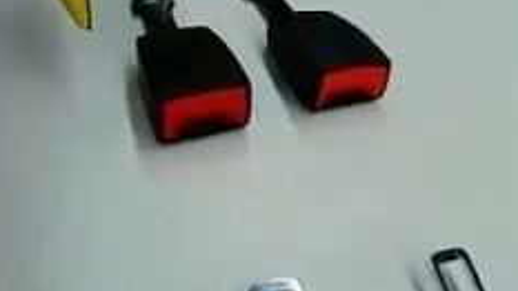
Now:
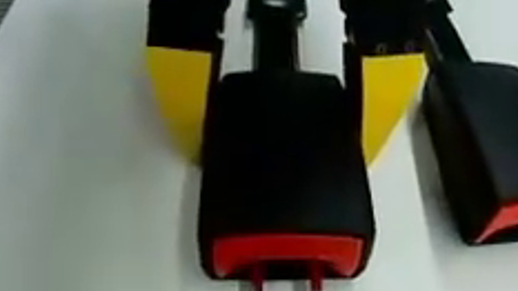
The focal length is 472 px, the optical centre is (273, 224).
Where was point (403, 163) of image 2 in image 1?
[259, 72]
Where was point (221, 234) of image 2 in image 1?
[158, 109]
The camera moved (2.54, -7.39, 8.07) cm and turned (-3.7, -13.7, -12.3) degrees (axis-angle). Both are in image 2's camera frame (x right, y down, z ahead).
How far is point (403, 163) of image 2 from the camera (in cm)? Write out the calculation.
In image 1: (259, 72)
Lens distortion: too large to triangulate
Estimated depth ≈ 17.7 cm
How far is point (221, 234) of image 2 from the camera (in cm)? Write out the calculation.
In image 1: (158, 109)
Lens distortion: too large to triangulate
Estimated depth ≈ 12.8 cm
